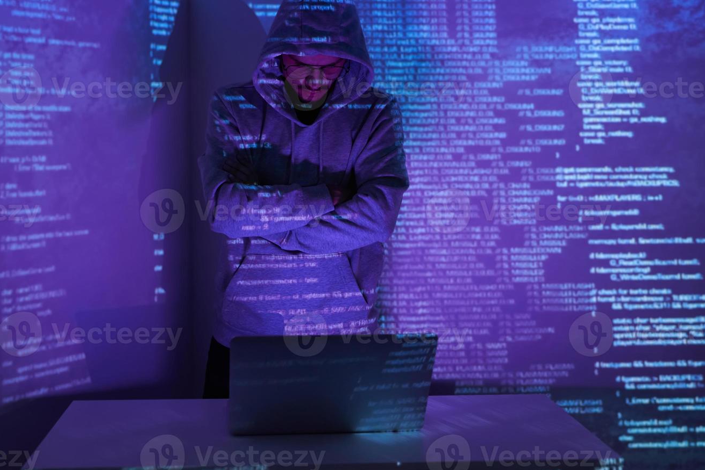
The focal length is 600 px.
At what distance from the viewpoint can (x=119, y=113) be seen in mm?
2186

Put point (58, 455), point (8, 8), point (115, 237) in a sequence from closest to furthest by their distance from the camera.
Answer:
point (58, 455) → point (8, 8) → point (115, 237)

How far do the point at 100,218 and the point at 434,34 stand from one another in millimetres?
1502

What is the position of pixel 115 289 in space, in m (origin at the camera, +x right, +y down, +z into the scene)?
(-0.89, 0.20, 2.24)

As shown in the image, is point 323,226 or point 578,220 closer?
point 323,226

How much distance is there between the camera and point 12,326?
6.05 feet

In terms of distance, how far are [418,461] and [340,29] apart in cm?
138

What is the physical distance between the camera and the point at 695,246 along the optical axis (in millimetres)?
2563

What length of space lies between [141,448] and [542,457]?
81 centimetres

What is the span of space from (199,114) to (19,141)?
87 centimetres

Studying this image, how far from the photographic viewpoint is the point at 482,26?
2482 mm

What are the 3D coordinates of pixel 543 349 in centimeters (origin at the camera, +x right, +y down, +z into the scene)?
(82, 49, 259)

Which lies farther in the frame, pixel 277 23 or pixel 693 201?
pixel 693 201

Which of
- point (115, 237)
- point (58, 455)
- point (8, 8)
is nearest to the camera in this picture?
point (58, 455)

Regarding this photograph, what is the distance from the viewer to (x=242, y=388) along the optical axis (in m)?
1.23

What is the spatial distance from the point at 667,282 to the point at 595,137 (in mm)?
684

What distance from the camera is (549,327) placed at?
8.44 ft

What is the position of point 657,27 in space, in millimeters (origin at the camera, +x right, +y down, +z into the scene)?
(1259, -858, 2491)

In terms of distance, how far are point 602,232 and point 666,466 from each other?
1.05 m

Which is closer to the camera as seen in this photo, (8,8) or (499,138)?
(8,8)

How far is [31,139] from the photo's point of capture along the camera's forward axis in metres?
1.86

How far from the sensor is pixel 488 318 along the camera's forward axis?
257cm

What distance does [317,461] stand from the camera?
1.18 m
